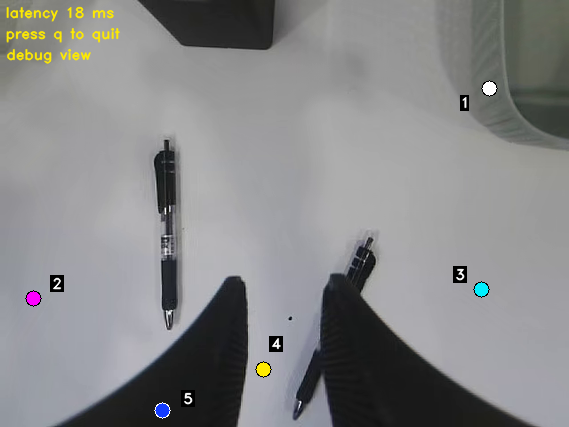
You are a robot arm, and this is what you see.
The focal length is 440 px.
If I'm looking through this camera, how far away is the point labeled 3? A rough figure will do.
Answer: 0.32 meters
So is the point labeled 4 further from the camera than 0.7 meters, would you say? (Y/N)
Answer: N
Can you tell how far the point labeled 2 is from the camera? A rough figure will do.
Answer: 0.36 meters
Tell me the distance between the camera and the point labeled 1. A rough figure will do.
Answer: 0.26 meters
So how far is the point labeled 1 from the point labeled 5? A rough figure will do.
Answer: 0.25 meters
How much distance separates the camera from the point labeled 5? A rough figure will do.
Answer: 0.06 meters
